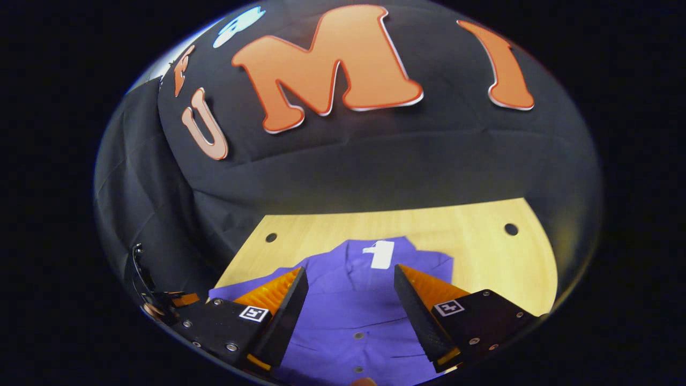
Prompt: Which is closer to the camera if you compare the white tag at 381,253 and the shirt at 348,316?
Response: the shirt

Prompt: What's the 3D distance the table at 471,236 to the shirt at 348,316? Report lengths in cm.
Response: around 40.4 cm

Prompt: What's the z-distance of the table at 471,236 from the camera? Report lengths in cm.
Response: around 37.9 cm

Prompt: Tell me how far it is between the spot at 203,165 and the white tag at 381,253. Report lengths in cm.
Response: around 74.8 cm

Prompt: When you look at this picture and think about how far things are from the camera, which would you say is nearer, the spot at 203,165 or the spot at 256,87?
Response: the spot at 256,87

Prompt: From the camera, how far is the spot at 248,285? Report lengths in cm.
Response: around 40.8 cm

